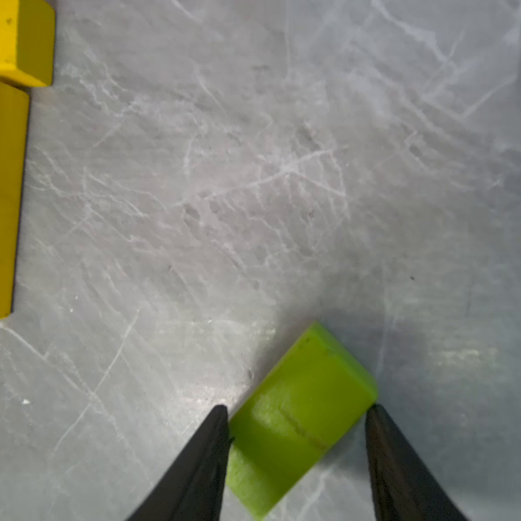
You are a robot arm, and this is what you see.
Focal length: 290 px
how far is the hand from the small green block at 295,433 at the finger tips The small green block at 295,433 is located 0.003 m from the end effector's fingertips.
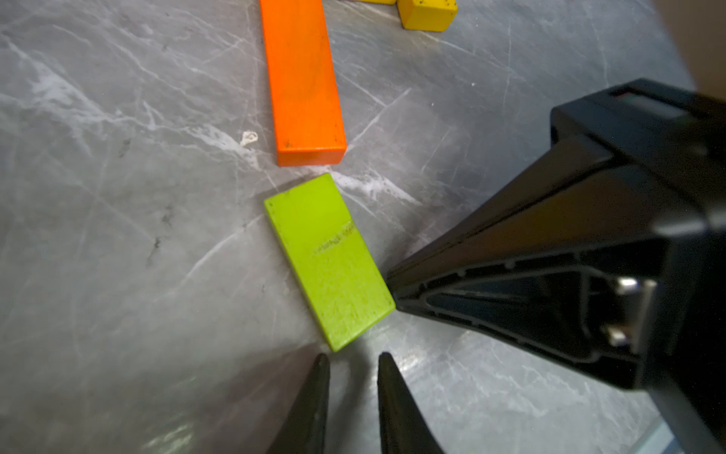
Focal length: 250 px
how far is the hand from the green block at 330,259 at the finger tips The green block at 330,259 is located 0.038 m from the end effector's fingertips.
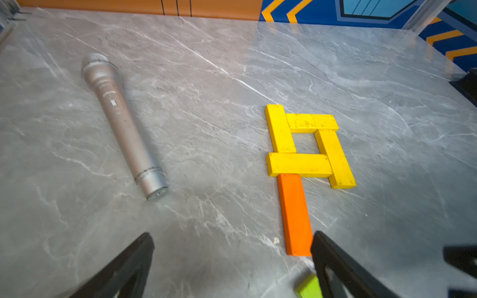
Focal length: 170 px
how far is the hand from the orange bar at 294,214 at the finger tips The orange bar at 294,214 is located 0.134 m from the end effector's fingertips.
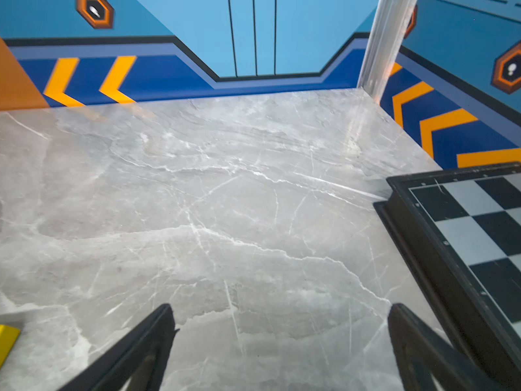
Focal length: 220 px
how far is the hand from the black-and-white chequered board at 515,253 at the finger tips The black-and-white chequered board at 515,253 is located 0.194 m from the end effector's fingertips.
